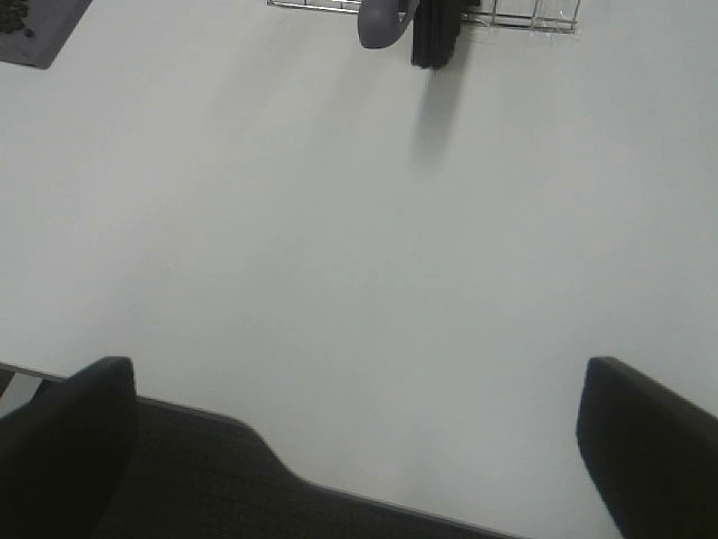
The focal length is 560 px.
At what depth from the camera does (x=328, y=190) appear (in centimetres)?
43.9

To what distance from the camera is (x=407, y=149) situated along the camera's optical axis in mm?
458

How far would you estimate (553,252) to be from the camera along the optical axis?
0.40m

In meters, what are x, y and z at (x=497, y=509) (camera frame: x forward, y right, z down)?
(0.313, 0.076, 0.143)

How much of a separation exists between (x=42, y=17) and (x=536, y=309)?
547mm

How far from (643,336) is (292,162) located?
284 millimetres

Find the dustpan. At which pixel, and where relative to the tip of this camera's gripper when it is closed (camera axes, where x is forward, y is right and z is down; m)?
(34, 21), offset (0.443, -0.323, -0.258)

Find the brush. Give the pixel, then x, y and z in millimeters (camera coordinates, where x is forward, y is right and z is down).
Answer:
[433, 28], at (483, 64, -190)

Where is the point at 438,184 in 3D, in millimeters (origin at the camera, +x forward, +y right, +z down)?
(438, 61, -51)

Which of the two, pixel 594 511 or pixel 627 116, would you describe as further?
pixel 627 116

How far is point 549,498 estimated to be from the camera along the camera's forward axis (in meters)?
0.32

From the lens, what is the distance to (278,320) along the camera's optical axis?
1.248ft

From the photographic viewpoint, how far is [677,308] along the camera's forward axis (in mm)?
374

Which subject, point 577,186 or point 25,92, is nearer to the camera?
point 577,186

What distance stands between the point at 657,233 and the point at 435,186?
0.16m

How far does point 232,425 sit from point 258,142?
234 millimetres

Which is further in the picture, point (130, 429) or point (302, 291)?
point (302, 291)

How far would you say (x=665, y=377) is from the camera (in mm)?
349

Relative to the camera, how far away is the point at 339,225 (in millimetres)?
421
